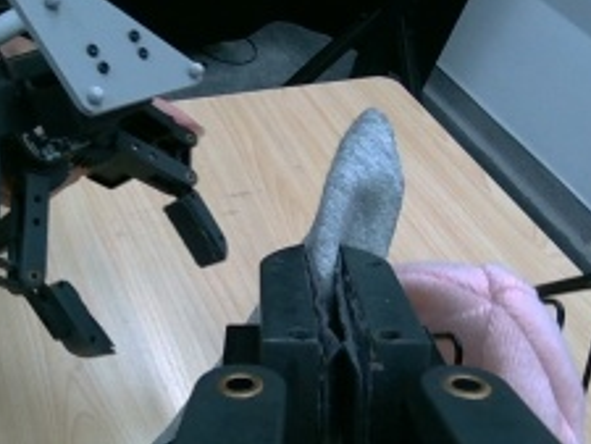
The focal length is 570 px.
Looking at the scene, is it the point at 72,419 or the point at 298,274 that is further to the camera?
the point at 72,419

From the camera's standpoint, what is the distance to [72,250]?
1.459 ft

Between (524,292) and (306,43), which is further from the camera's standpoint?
(306,43)

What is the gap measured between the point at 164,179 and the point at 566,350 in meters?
0.207

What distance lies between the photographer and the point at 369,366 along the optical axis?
0.076m

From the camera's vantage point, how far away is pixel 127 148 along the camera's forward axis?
0.277 metres

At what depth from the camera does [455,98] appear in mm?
1841

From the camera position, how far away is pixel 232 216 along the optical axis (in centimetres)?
51.2

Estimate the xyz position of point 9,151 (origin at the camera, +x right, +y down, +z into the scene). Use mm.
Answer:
(-121, -30, 237)

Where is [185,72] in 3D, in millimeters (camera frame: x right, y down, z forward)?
(-47, -63, 242)

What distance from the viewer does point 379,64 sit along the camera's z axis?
171.4 cm

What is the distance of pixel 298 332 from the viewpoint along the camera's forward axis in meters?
0.080

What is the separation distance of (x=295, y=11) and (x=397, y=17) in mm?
293

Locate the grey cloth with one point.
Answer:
(361, 185)

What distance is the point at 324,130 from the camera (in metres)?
0.633

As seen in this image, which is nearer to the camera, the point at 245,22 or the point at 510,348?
the point at 510,348

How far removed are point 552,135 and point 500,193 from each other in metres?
1.105

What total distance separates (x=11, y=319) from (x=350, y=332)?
1.221ft
